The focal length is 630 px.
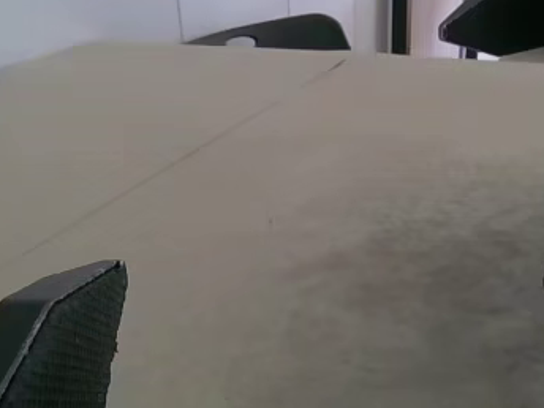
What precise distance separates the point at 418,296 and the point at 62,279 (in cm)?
19.6

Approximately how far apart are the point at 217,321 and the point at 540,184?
0.21 meters

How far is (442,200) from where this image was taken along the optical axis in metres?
0.35

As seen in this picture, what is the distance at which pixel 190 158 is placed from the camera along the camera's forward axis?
0.44 metres

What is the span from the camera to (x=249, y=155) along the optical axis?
0.44 m

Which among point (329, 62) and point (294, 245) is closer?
point (294, 245)

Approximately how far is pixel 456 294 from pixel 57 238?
0.21 m

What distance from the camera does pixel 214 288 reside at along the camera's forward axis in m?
0.28

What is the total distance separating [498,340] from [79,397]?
0.18 m

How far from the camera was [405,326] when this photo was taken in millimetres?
240

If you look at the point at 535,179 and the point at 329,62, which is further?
the point at 329,62

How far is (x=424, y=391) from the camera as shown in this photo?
0.21 m

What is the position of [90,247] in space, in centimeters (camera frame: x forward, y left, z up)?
(33.0, 9.5, -2.3)

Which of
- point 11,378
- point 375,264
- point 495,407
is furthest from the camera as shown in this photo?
point 375,264

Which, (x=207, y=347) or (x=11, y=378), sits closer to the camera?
(x=11, y=378)

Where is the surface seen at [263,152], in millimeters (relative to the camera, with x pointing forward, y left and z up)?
(446, 6, 36)

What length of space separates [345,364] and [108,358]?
0.464 feet

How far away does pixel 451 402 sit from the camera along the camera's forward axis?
201mm

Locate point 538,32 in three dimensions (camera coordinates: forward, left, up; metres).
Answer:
(0.240, -0.102, 0.066)

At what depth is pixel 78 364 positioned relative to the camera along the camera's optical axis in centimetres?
8.2

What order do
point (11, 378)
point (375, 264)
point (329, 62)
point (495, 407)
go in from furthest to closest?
point (329, 62) > point (375, 264) > point (495, 407) > point (11, 378)

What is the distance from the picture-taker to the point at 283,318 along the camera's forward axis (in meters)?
0.25

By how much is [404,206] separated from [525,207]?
63 mm
